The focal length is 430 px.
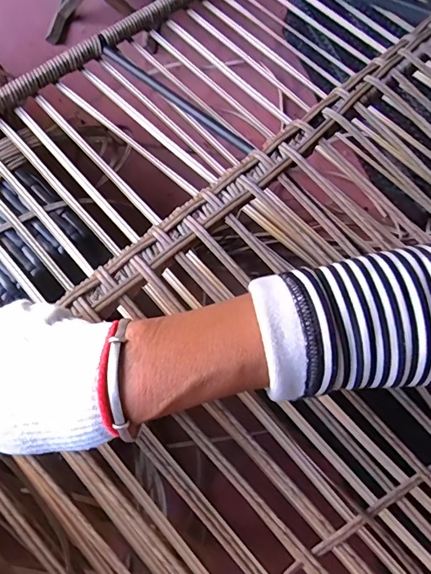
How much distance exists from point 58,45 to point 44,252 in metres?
0.838

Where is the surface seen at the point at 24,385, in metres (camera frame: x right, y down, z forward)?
(-0.099, 0.051, 0.221)

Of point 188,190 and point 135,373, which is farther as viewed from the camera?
point 188,190

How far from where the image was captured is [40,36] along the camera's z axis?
3.299ft

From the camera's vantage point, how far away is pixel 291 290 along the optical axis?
0.231 metres

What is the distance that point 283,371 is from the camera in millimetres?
222

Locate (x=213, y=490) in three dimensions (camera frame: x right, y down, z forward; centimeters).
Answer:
(-0.2, 16.0, 34.6)

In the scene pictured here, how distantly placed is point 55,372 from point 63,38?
3.466ft

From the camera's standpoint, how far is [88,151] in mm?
434

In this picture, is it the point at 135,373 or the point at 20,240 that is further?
the point at 20,240

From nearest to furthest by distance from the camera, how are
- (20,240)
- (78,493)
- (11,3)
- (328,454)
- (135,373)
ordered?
(135,373)
(78,493)
(328,454)
(20,240)
(11,3)

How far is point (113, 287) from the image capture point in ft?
1.029

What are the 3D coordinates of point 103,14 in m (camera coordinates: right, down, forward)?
(-0.277, -0.669, 1.032)

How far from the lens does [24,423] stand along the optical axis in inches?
8.52

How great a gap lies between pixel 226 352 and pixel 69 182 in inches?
11.43

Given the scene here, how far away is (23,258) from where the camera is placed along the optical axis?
1.296 ft

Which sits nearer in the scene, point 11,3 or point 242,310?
point 242,310

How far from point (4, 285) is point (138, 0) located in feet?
3.109

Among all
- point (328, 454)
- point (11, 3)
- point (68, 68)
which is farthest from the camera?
point (11, 3)

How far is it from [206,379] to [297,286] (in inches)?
2.71

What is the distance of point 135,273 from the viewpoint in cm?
31.8

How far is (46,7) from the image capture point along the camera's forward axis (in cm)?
102.2
